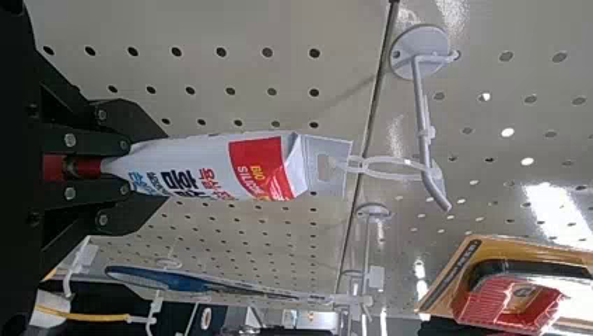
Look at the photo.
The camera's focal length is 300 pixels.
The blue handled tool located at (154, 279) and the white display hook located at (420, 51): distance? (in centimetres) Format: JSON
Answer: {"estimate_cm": 26.5}
